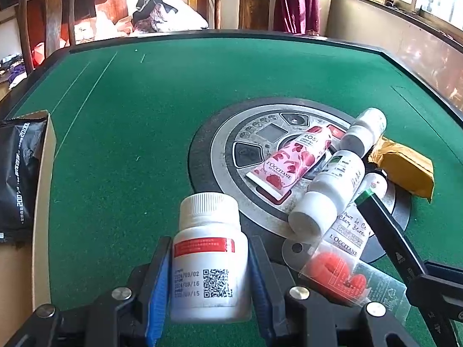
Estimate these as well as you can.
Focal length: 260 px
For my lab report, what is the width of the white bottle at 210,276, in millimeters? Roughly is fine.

30 mm or so.

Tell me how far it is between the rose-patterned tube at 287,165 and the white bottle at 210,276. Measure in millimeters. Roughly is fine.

The distance is about 145 mm.

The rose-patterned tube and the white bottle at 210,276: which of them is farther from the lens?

That would be the rose-patterned tube.

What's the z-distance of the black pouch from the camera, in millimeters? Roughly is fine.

About 182 mm.

